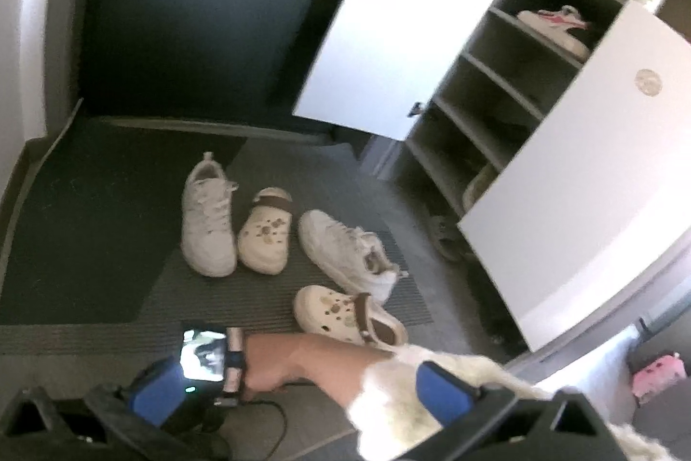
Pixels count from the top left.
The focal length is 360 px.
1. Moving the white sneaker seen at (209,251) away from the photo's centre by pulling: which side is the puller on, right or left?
left
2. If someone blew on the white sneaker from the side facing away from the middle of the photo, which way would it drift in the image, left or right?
right
